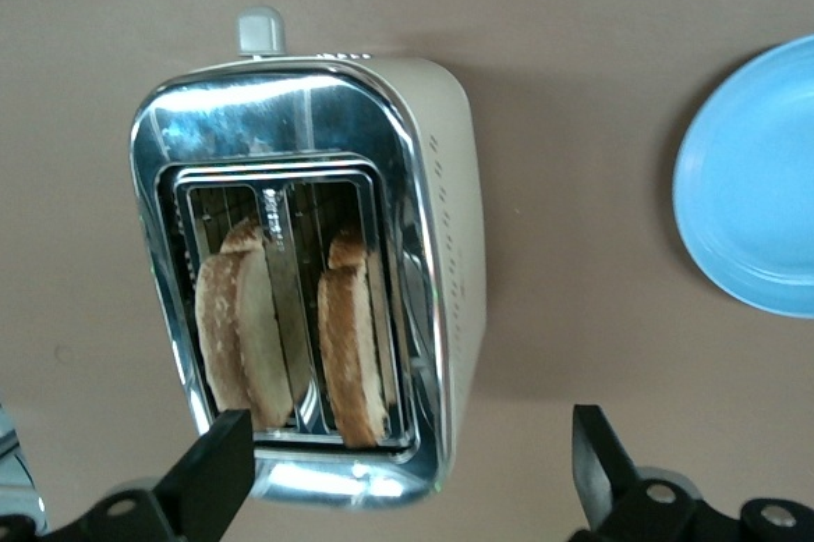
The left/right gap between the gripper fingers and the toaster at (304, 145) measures 56 mm to the left.
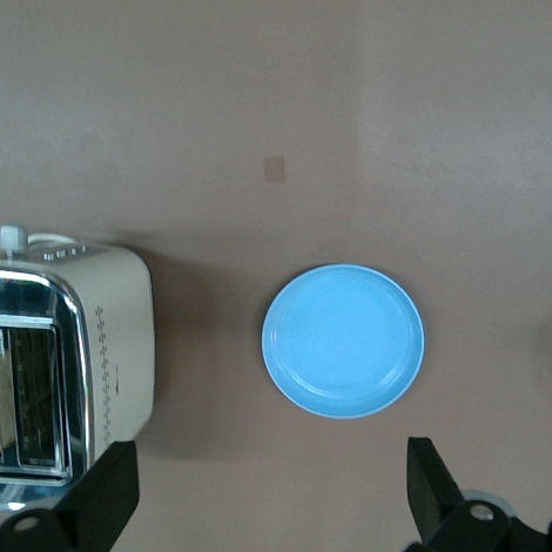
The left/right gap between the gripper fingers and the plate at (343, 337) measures 59 mm to the right.
